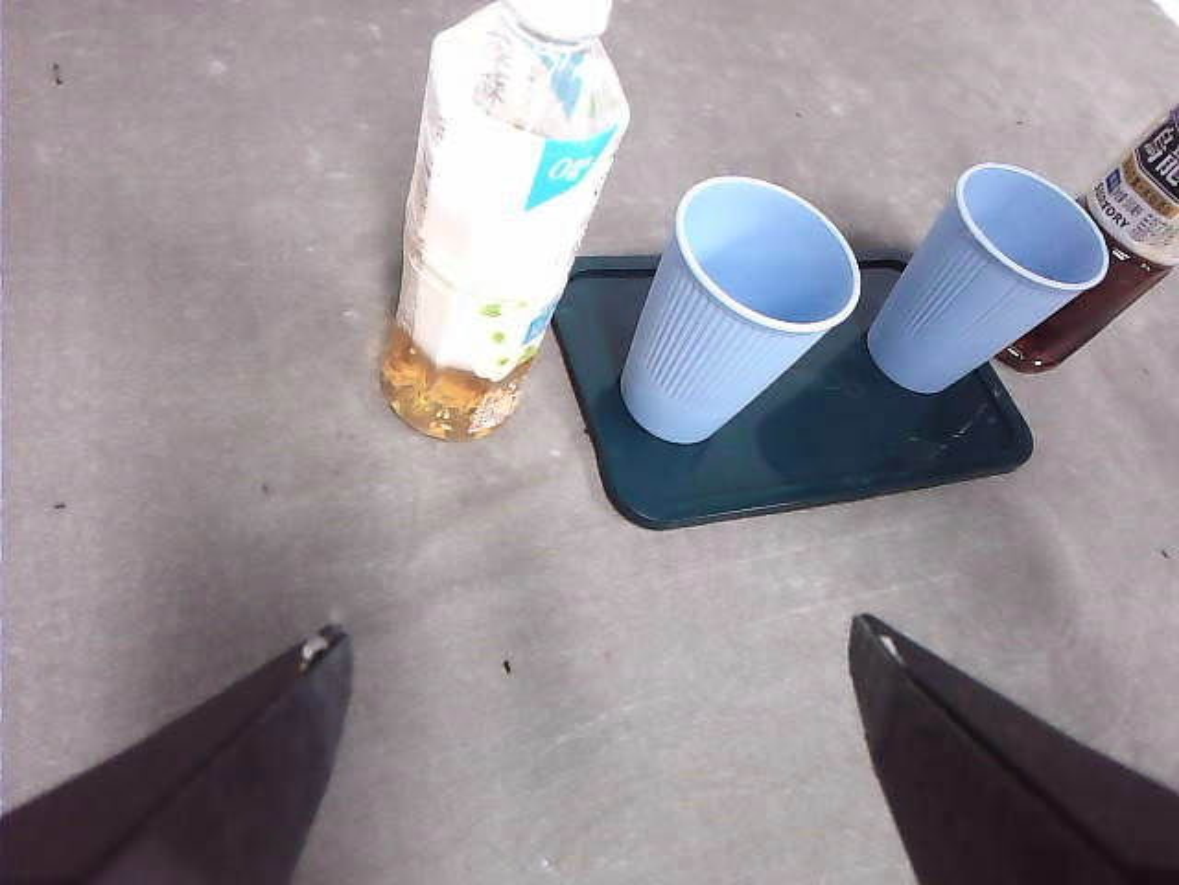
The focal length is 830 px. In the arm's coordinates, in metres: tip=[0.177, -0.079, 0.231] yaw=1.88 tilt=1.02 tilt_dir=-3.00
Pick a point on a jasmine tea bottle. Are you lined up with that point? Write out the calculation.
Jasmine tea bottle: pixel (500, 205)
Going straight down, the gripper lands: below the picture
Error right in the picture ≈ -0.018 m
Error up in the picture ≈ 0.163 m
Picture right, in the arm's axes = (cos(yaw), sin(yaw)) = (cos(1.88), sin(1.88)) = (-0.304, 0.953)
Picture up, in the arm's axes = (-sin(yaw), cos(yaw)) = (-0.953, -0.304)
Move = error right × picture right + error up × picture up = -0.018 × (-0.304, 0.953) + 0.163 × (-0.953, -0.304) = (-0.150, -0.067) m
Goal = tip + move = (0.177, -0.079) + (-0.150, -0.067) = (0.027, -0.146) m
Length of the move = √((-0.150)² + (-0.067)²) = 0.164 m
Lined up (within 0.02 m)? 0.164 ≥ 0.02, so no
